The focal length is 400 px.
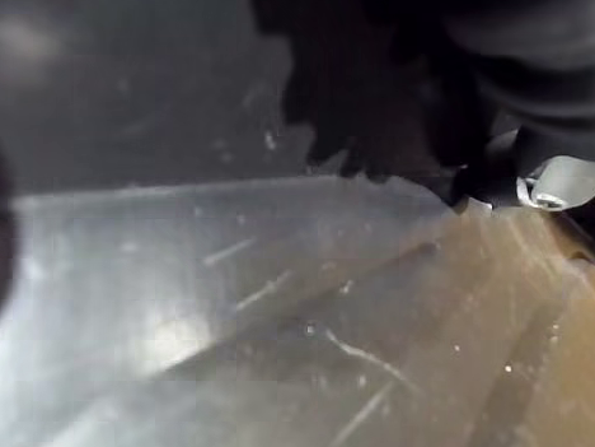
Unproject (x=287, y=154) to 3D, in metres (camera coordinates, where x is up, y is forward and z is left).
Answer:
(0.016, 0.093, 0.002)

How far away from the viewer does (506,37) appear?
6.9 cm

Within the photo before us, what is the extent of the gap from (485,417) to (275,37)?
9.5 cm

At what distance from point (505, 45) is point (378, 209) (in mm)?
52

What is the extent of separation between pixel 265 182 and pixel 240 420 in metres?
0.051

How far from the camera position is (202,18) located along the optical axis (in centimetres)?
6.7

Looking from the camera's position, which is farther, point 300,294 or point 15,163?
point 300,294

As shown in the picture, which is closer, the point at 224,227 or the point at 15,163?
the point at 15,163

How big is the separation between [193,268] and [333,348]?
33mm

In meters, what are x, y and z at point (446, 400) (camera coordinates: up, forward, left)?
(-0.040, 0.089, -0.034)

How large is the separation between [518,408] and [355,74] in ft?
0.303

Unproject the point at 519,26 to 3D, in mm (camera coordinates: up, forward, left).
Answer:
(34, 65, -38)

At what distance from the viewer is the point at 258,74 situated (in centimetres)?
7.9

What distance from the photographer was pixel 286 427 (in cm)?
6.9

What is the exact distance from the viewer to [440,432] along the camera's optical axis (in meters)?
0.083

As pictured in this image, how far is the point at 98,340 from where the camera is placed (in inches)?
2.47

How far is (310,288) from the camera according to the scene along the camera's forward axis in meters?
0.088

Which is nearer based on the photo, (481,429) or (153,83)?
(153,83)

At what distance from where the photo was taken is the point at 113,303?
0.066m

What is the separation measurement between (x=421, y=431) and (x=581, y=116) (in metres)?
0.071

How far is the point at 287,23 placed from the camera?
3.02 inches
